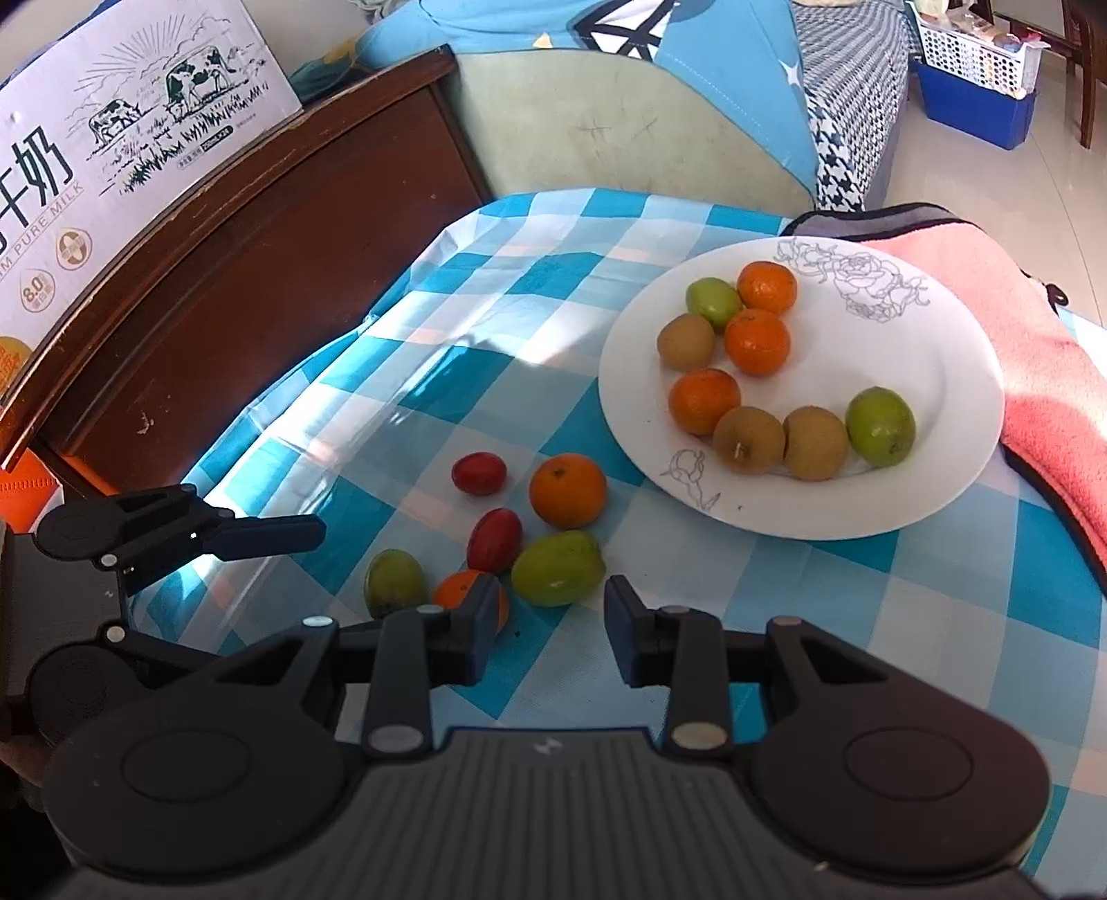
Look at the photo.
Verify: width of the green fruit at (559, 570) > 5cm? Answer yes or no. -> No
the red fruit at (478, 473) vs the green fruit at (559, 570), which is further away -> The red fruit
Checking: how far is the dark wooden headboard at (275, 257) from my camera right now? -> Approximately 33.0cm
